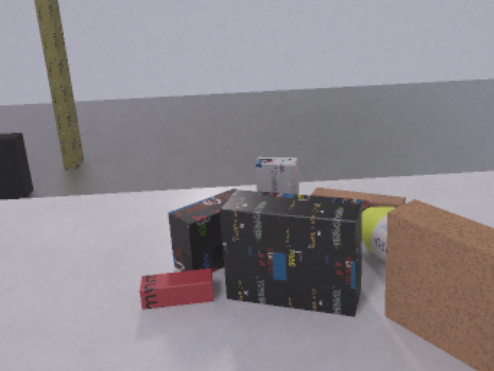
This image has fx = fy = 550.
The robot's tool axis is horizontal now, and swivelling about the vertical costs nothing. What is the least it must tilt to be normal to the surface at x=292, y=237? ~0 degrees
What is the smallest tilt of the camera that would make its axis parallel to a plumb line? ~67 degrees
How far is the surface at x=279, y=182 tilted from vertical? ~0 degrees
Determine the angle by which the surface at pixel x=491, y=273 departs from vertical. ~0 degrees
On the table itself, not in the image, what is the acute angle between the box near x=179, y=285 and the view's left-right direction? ~5 degrees
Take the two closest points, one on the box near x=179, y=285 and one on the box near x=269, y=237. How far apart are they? ~1.0cm
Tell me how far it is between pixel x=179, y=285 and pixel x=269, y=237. ~8.2cm
